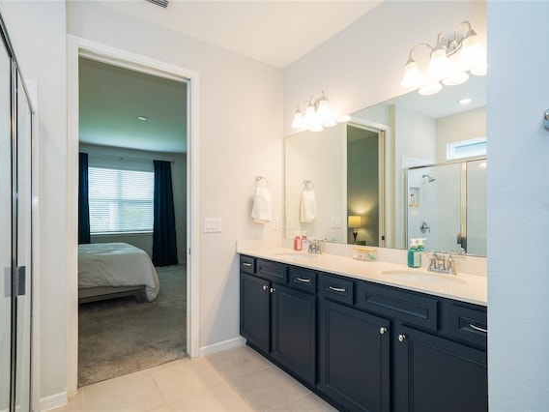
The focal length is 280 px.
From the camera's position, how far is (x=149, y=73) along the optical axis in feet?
7.64

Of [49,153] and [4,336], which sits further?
[49,153]

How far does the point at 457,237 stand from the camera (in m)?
1.73

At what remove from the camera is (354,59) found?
230 centimetres

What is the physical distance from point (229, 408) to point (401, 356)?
111cm

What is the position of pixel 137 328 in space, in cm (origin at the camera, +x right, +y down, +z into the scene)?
(-146, 131, 301)

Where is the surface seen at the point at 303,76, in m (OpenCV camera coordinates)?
(0.28, -1.25, 2.76)

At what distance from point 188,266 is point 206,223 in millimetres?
399

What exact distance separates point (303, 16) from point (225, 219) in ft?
5.80

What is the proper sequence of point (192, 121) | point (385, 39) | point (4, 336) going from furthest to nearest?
point (192, 121), point (385, 39), point (4, 336)

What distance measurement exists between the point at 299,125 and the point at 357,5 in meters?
1.00

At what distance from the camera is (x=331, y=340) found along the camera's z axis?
1.77m

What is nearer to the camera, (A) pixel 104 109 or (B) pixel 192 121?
(B) pixel 192 121

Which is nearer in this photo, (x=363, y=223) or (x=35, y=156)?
(x=35, y=156)

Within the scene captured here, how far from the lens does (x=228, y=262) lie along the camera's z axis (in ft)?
8.68

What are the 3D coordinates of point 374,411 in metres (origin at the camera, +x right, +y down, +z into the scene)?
(0.52, 1.08, 1.51)

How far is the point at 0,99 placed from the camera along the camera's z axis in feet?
3.41

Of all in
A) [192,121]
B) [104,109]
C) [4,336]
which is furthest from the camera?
[104,109]

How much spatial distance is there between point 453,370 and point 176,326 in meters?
2.68

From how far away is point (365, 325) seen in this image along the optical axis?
1575 millimetres

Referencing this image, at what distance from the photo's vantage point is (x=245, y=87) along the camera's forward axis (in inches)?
109

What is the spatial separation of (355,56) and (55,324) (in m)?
2.87

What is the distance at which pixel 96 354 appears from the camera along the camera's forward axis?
2.42m
